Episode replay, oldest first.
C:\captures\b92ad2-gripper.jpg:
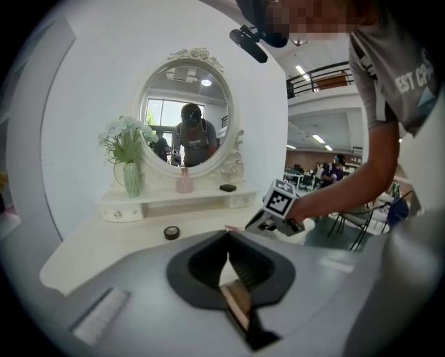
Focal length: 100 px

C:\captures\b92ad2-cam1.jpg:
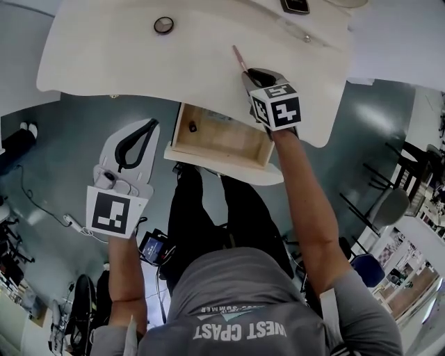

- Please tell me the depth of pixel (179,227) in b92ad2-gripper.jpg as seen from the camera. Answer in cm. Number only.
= 34.0
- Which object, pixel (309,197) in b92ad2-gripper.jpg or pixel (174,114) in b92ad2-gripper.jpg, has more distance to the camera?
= pixel (174,114) in b92ad2-gripper.jpg
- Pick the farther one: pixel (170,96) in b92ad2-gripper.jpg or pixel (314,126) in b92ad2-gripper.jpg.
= pixel (314,126) in b92ad2-gripper.jpg
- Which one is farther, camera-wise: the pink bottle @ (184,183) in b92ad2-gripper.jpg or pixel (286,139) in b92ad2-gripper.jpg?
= pixel (286,139) in b92ad2-gripper.jpg
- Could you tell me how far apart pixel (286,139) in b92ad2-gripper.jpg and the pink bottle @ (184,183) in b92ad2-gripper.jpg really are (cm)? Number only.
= 103.2
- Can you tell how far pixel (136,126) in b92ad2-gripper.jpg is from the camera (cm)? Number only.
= 27.5
